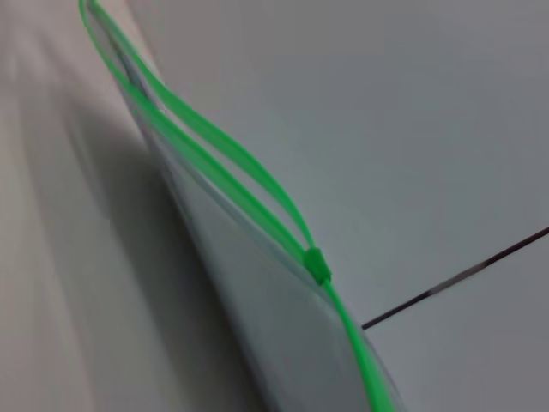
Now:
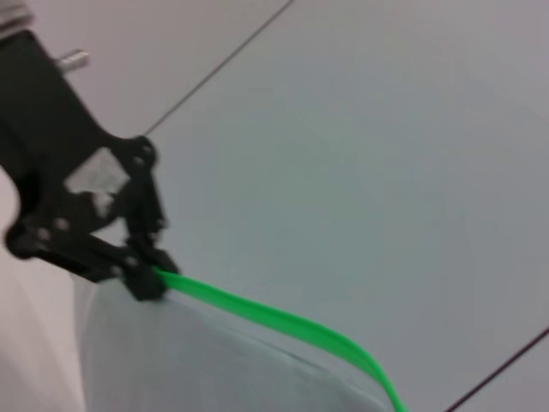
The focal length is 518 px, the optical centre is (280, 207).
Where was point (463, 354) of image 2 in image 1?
out of view
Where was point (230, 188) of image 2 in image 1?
out of view
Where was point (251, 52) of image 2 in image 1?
out of view
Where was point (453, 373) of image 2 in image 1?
out of view
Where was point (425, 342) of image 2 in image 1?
[535, 155]
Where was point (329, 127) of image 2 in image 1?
out of view
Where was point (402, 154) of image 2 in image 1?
out of view
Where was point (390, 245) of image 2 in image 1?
[514, 45]
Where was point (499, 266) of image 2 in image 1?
out of view
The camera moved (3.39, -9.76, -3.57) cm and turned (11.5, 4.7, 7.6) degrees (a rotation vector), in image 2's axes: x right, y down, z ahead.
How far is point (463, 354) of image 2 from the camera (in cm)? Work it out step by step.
Same point in image 1: out of view, so can't triangulate
Estimated depth ≈ 44.2 cm
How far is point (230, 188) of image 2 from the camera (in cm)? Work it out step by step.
Same point in image 1: out of view, so can't triangulate
Estimated depth ≈ 54.4 cm
